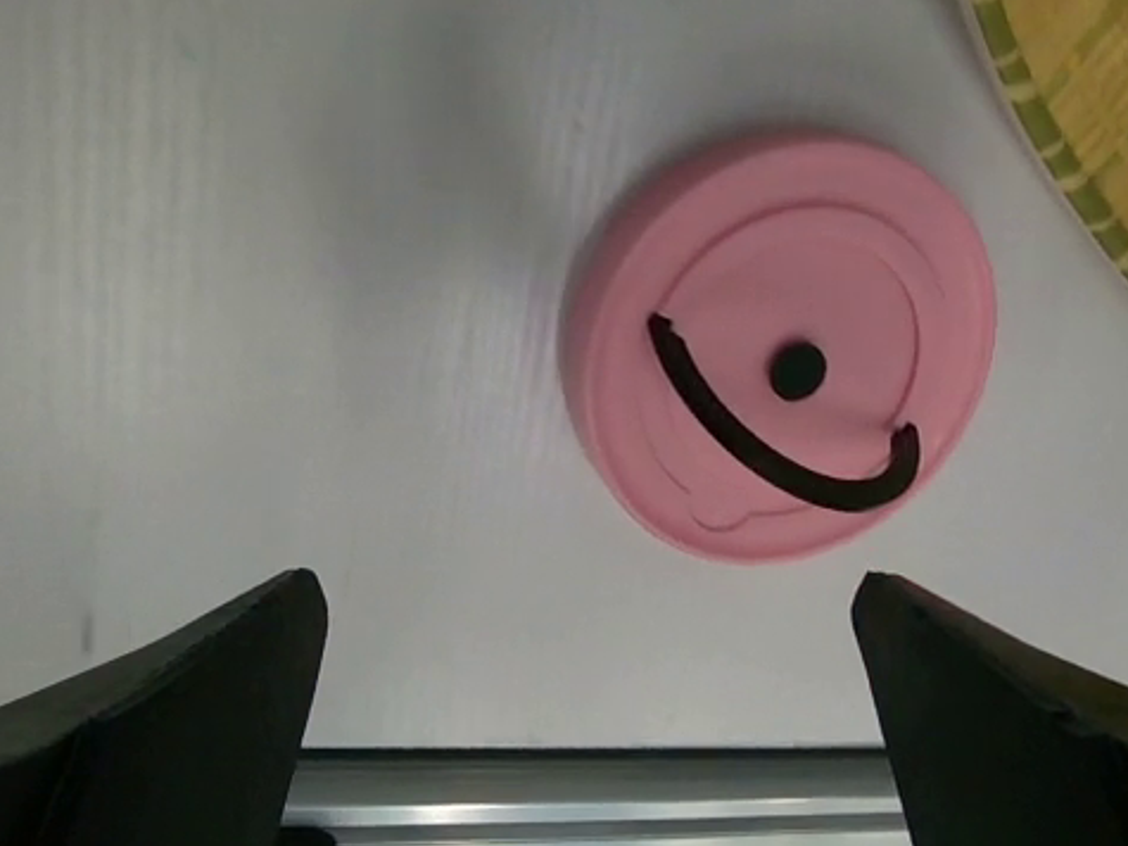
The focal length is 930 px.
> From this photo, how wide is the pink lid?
Approx. 126 millimeters
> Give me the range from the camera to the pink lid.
Approx. 246 millimeters
